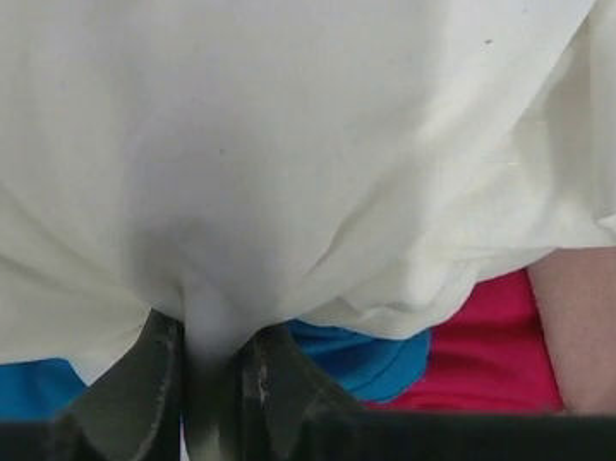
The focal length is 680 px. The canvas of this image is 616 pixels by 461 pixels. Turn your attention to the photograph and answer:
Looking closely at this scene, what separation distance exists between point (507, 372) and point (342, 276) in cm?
6.7

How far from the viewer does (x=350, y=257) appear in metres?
0.125

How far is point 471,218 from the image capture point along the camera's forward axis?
12.9 cm

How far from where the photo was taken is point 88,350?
0.480 ft

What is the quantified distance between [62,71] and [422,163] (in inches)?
2.67

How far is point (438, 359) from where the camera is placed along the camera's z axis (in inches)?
6.75

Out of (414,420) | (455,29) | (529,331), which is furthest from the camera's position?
(529,331)

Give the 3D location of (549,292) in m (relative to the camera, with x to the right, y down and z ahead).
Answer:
(0.055, 0.014, 0.161)

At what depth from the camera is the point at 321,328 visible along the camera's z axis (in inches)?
5.47

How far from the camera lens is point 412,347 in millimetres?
148

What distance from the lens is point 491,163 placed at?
0.429ft

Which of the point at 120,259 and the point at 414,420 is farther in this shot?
the point at 120,259

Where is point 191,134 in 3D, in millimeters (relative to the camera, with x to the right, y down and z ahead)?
(-21, -17, 118)

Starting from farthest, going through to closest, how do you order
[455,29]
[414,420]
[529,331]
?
[529,331]
[455,29]
[414,420]

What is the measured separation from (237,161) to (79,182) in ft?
0.103

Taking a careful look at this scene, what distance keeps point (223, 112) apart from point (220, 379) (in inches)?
1.84

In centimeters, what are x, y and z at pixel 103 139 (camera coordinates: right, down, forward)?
(-3.8, -1.7, 12.2)

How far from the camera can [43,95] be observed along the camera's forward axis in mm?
122

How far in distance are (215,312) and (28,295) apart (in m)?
0.045

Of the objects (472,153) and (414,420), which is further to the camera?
(472,153)

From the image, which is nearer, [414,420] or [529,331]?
[414,420]

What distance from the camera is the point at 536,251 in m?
0.131

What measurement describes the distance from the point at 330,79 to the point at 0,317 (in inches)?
3.43
